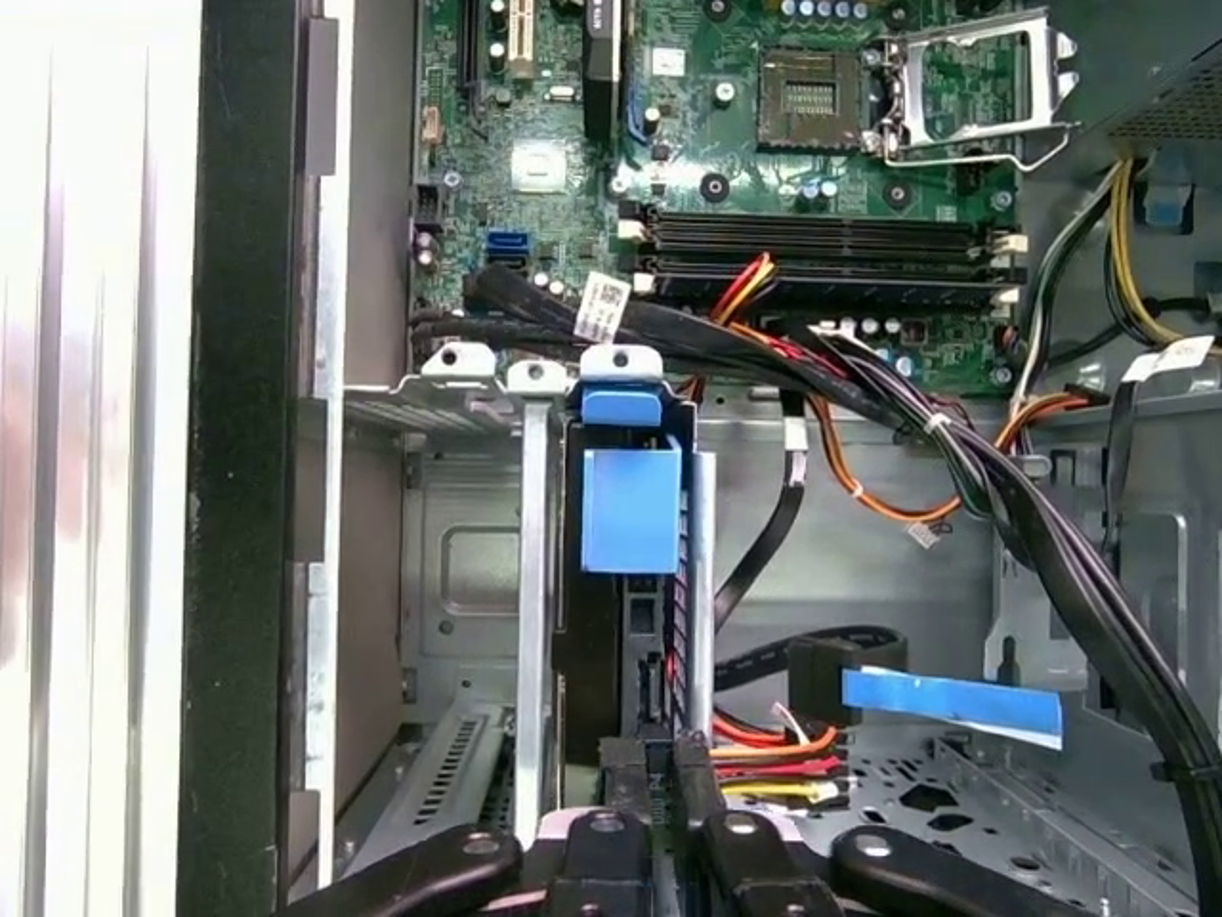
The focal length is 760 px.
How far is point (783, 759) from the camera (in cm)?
17.3
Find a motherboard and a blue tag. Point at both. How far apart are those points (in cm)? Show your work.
Motherboard: at (764, 113), depth ≈ 30.3 cm
Blue tag: at (951, 707), depth ≈ 12.0 cm
Difference in the image plane ≈ 18.1 cm
Depth difference = 30.3 − 12.0 = 18.3 cm
Distance = √(difference in the image plane² + depth difference²) = √(18.1² + 18.3²) = 25.7 cm
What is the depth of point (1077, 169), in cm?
30.7
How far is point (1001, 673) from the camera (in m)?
0.263
